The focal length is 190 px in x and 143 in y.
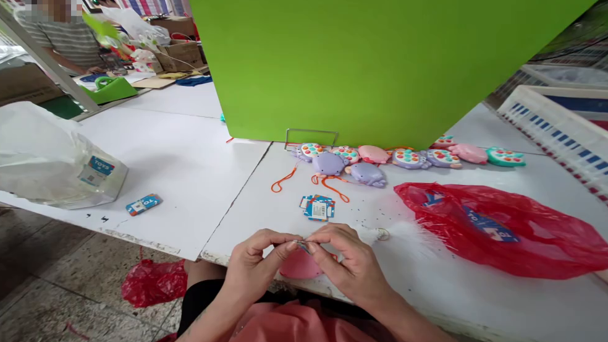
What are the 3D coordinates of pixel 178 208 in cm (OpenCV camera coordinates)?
(-29.1, 11.6, 40.8)

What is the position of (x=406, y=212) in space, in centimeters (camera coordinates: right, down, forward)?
(21.8, 11.8, 47.3)

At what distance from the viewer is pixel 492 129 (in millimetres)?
784

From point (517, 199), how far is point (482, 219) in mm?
93

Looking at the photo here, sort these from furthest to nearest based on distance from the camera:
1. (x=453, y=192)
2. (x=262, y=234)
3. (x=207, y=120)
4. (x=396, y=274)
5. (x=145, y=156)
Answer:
(x=207, y=120) > (x=145, y=156) > (x=453, y=192) > (x=396, y=274) > (x=262, y=234)

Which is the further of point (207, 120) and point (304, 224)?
point (207, 120)

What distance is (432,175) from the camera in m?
0.57

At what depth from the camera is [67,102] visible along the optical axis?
816mm

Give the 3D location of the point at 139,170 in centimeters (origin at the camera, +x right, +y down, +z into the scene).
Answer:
(-47.2, -0.3, 47.9)

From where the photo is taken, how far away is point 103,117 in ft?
2.15

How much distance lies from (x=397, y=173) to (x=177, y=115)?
0.87 m

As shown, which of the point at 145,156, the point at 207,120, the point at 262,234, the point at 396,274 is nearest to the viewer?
the point at 262,234

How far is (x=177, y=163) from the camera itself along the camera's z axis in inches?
20.50

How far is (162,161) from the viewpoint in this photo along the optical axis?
51.9 centimetres

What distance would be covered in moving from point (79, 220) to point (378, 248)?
63.7 cm

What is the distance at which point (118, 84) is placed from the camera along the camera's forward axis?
2.397 feet

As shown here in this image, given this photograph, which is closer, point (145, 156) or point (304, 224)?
point (304, 224)

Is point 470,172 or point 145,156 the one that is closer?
point 145,156

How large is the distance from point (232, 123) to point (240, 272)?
493 millimetres

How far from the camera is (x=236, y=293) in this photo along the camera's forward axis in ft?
0.69

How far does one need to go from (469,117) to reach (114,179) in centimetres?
121.5

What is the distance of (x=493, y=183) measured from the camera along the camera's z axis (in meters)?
0.57

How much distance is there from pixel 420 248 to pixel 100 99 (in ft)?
4.32
